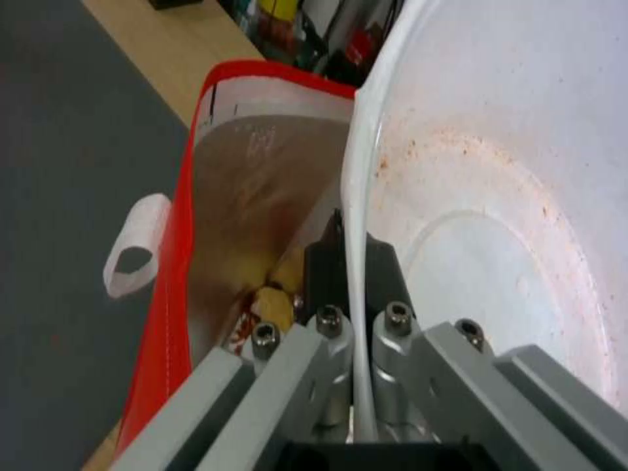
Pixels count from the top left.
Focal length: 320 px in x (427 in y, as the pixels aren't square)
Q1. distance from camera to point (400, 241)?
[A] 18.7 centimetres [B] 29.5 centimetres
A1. A

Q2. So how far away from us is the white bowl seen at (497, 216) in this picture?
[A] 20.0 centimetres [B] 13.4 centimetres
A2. A

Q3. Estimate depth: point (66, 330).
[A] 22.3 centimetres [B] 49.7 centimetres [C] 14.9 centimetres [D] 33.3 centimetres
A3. D

